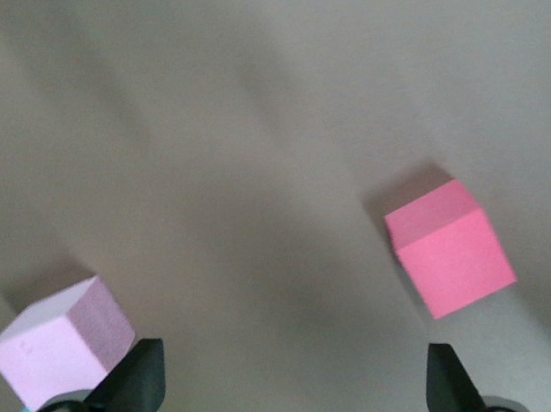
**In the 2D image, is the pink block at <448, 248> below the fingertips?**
No

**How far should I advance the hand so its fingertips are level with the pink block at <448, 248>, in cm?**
Around 11.9 centimeters

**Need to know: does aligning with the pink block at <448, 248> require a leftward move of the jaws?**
No

